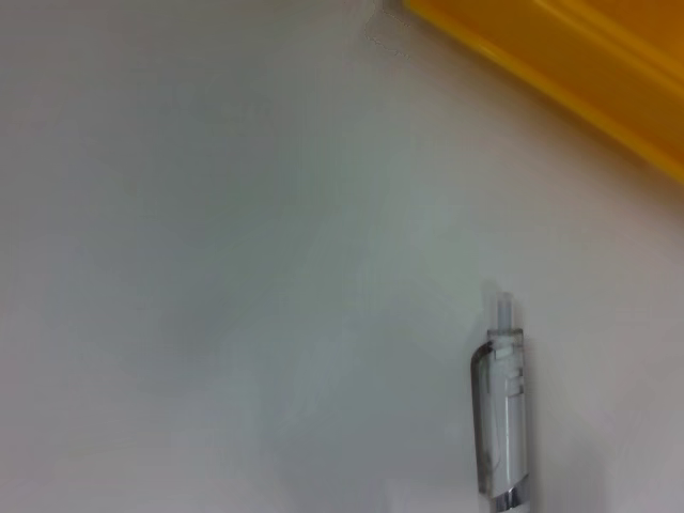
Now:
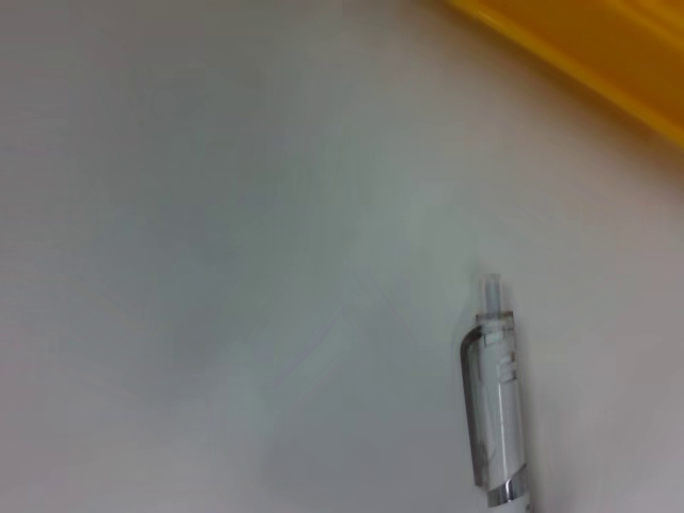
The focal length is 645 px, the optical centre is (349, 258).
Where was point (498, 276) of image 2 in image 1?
[509, 294]
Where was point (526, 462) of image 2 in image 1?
[528, 472]
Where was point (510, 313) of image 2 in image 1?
[520, 330]
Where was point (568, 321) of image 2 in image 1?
[574, 340]
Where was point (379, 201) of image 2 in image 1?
[399, 218]
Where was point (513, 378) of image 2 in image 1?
[520, 392]
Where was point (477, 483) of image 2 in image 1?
[480, 490]
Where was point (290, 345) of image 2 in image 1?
[309, 351]
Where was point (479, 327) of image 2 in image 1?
[489, 342]
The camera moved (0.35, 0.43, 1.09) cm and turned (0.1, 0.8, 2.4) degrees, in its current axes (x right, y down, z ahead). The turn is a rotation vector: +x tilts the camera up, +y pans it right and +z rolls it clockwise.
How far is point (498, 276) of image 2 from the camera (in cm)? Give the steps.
In image 1: (509, 294)
Lens distortion: small
With the camera's turn undone = (509, 294) rotated by (-0.1, -0.8, -2.4) degrees = (501, 288)
Disparity in y = 288 - 276 = 12 px
Pixels from centre = 288 - 258 = 30 px
Depth = (focal length × move down - pixels from centre × move ahead) / disparity = (645 × 0.43 - 30 × 1.09) / 12 = (277.35 - 32.7) / 12 = 244.65 / 12 = 20.4 cm
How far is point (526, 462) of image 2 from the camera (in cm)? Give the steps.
In image 1: (528, 472)
Lens distortion: small
With the camera's turn undone = (528, 472) rotated by (-0.1, -0.8, -2.4) degrees = (527, 465)
Disparity in y = 465 - 462 = 3 px, too small to triangulate
Depth ≈ 18.9 cm
